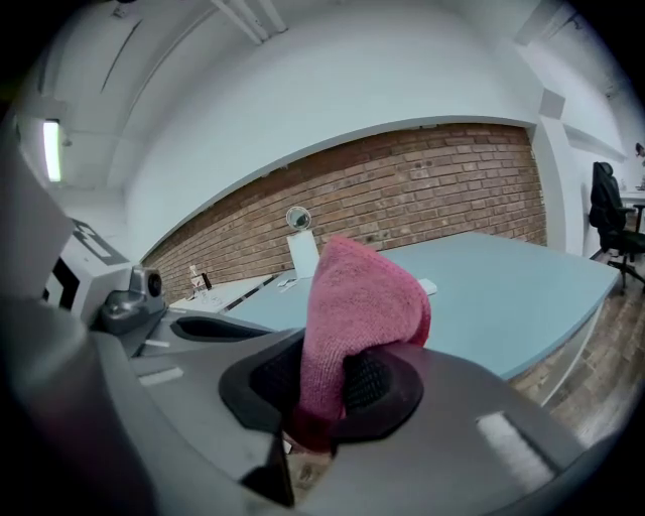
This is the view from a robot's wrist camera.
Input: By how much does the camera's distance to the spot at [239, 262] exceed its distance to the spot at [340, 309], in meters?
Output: Looks like 1.029 metres.
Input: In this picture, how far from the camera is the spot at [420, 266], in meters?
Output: The camera is 0.473 metres from the spot at [420, 266].
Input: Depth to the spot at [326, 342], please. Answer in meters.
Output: Around 0.073 metres.
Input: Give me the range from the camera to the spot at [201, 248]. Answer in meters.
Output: The spot at [201, 248] sits about 1.218 metres away.
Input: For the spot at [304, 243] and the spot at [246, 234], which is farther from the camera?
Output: The spot at [246, 234] is further away.
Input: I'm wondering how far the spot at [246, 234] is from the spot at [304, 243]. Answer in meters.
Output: Estimated: 0.610 metres.
